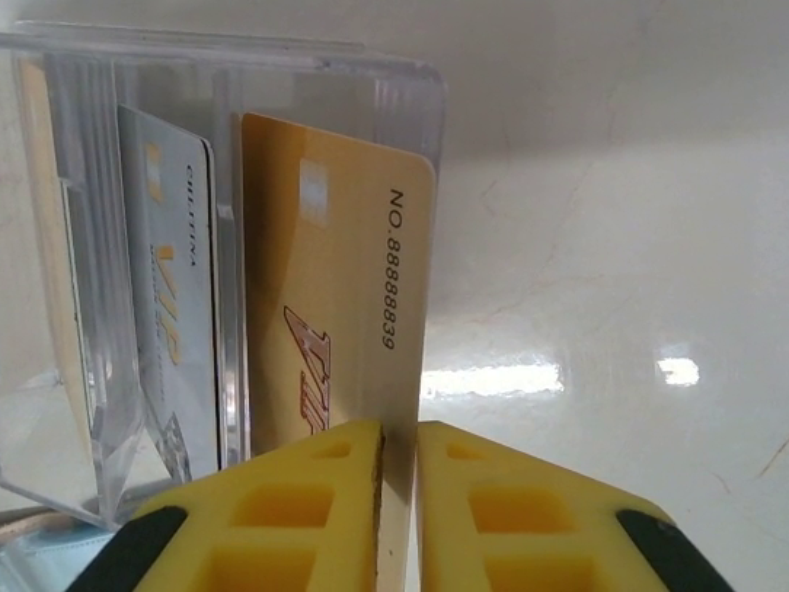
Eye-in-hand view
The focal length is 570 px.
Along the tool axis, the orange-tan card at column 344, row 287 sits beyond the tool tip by 0.013 meters.
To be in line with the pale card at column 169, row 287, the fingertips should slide 0.048 meters to the left.
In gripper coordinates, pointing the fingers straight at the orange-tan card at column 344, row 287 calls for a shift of 0.009 meters to the left and 0.023 meters up.
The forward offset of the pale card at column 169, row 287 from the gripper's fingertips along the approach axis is 0.032 meters.
